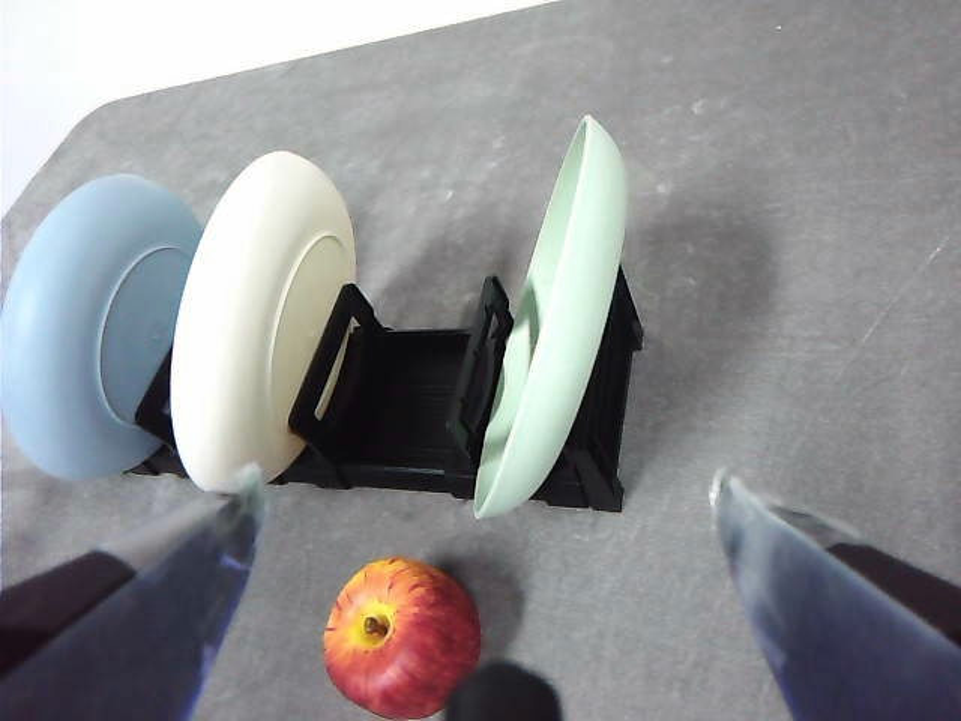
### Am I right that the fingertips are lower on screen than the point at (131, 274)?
yes

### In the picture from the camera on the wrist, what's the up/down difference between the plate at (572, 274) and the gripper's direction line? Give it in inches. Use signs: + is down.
-0.5

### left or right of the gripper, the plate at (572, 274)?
right

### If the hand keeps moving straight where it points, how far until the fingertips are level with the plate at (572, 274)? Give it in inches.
5.0

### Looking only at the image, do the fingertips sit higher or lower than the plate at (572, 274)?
lower

